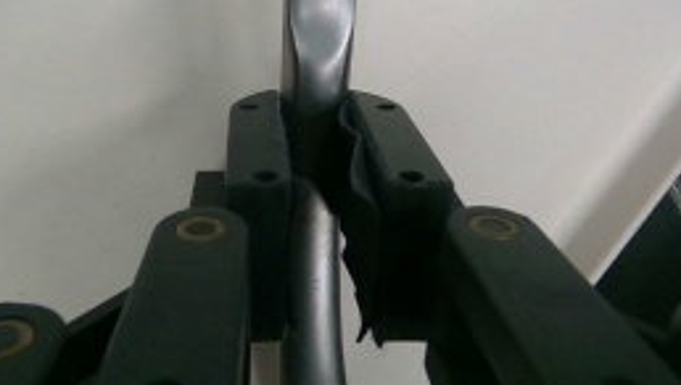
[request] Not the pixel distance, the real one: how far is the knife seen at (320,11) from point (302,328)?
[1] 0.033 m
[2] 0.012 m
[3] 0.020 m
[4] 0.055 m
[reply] [4] 0.055 m
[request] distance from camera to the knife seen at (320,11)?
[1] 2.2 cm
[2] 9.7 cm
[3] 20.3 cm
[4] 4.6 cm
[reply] [2] 9.7 cm
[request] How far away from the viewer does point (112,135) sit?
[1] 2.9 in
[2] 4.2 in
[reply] [2] 4.2 in
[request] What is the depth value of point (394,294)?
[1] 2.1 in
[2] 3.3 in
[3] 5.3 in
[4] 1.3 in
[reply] [2] 3.3 in
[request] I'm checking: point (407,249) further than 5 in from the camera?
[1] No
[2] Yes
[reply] [1] No
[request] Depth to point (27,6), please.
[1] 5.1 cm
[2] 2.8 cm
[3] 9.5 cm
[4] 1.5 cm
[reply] [3] 9.5 cm
